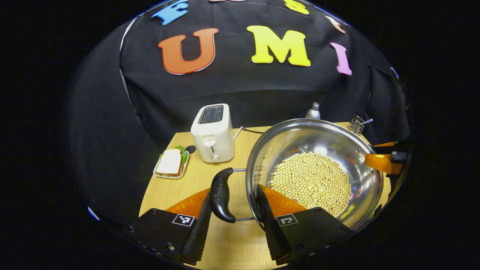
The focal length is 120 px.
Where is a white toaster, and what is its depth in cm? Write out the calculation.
Location: (212, 133)
Edges: (192, 136), (231, 131)
Size in the image = √((231 − 192)² + (136 − 131)²) = 39 px
Real size ≈ 11.8 cm
Distance from the camera = focal length × real size / size in the image = 120 × 11.8 / 39 = 36.3 cm
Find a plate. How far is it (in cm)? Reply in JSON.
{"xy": [157, 173], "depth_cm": 34.1}
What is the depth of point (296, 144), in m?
0.22
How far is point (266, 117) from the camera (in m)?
0.70
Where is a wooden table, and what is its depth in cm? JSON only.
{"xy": [180, 191], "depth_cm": 32.1}
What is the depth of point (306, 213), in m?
0.06
